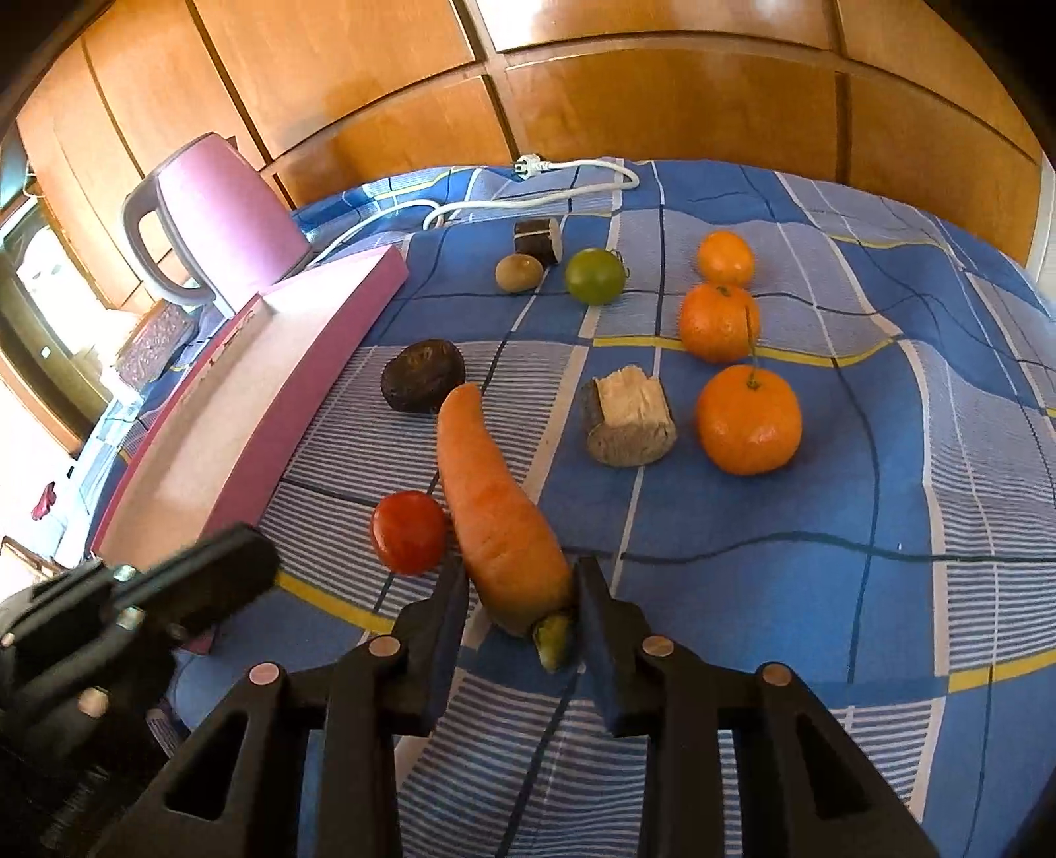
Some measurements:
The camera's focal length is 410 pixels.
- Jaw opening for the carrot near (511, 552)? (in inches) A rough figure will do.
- 1 in
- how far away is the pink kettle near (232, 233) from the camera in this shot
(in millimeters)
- 311 mm
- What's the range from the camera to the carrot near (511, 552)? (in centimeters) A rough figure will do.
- 11 cm
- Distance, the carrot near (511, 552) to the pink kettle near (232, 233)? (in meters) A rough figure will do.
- 0.46 m
